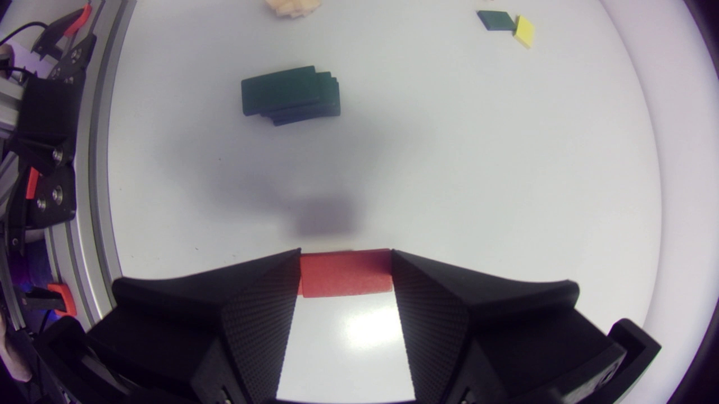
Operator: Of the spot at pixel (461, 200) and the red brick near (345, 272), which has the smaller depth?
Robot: red brick near (345, 272)
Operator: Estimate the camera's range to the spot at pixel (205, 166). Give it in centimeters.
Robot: 14.8
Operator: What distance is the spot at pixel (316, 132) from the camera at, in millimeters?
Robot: 156
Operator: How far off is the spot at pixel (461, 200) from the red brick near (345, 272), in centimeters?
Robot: 9.0
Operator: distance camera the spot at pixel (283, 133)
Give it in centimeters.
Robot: 15.4
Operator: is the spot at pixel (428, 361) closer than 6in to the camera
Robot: yes
